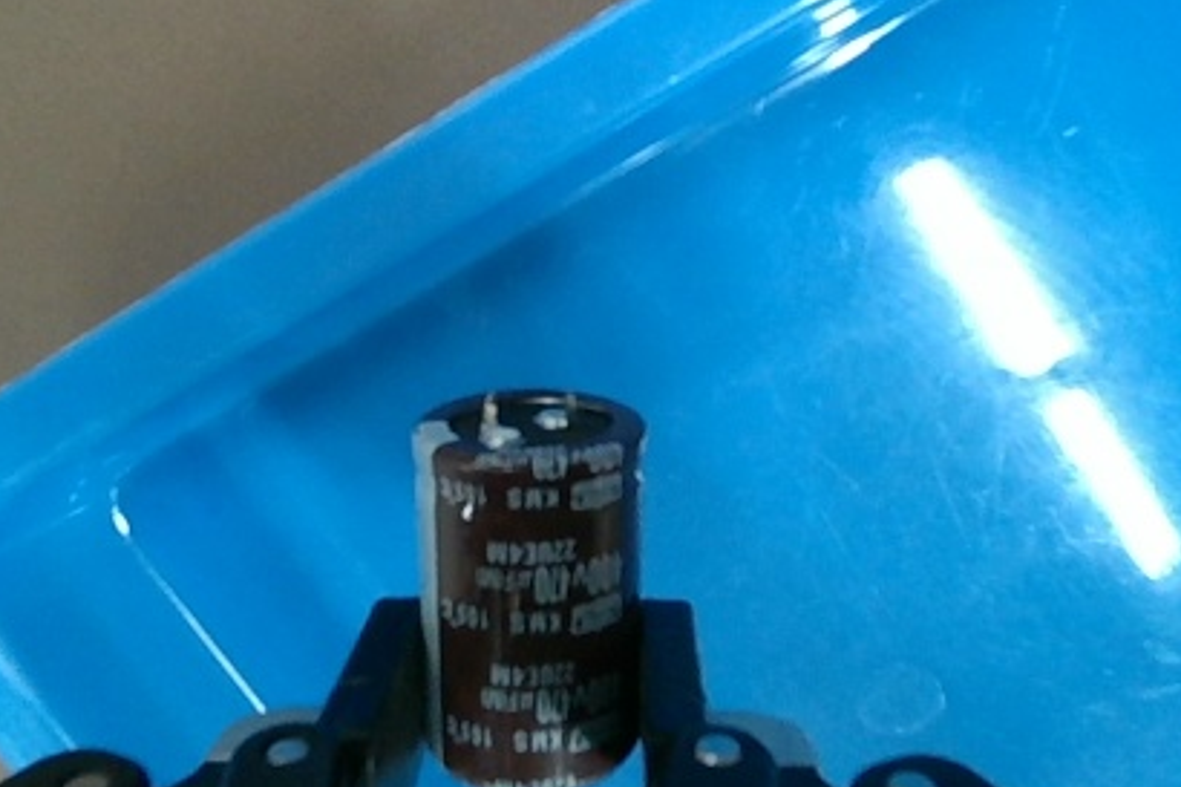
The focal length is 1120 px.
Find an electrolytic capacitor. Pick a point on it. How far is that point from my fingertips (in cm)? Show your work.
Where the fingertips would meet: pixel (529, 705), depth ≈ 16.4 cm
Electrolytic capacitor: pixel (528, 474), depth ≈ 12.9 cm
Forward = object depth − fingertip depth = 12.9 − 16.4 = -3.5 cm
Right of the fingertips ≈ 0.2 cm
Down from the fingertips ≈ -4.0 cm
Straight-line distance = √(forward² + right² + down²) = √((-3.5)² + 0.2² + (-4.0)²) = 5.3 cm
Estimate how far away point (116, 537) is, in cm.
20.1
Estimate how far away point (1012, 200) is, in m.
0.18
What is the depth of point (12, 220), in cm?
19.4
